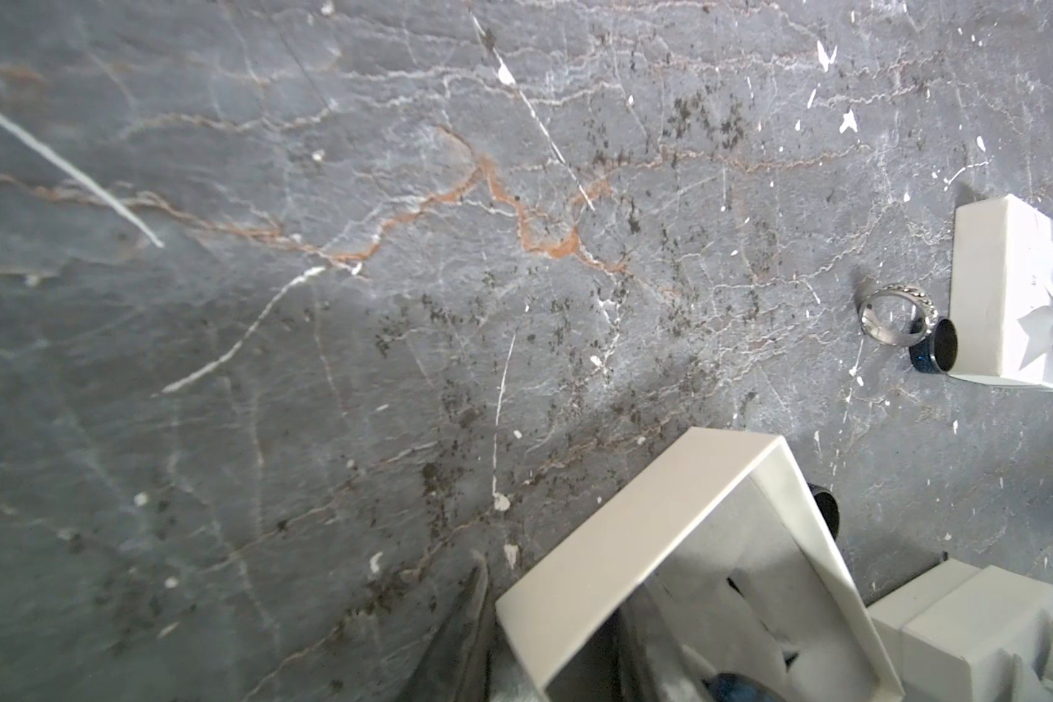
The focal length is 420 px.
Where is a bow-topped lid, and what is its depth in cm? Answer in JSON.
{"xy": [1017, 296], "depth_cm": 17.1}
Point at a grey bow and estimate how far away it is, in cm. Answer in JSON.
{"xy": [1032, 697], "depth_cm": 13.6}
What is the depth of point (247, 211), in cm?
7.7
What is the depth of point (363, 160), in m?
0.09
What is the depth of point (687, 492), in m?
0.09
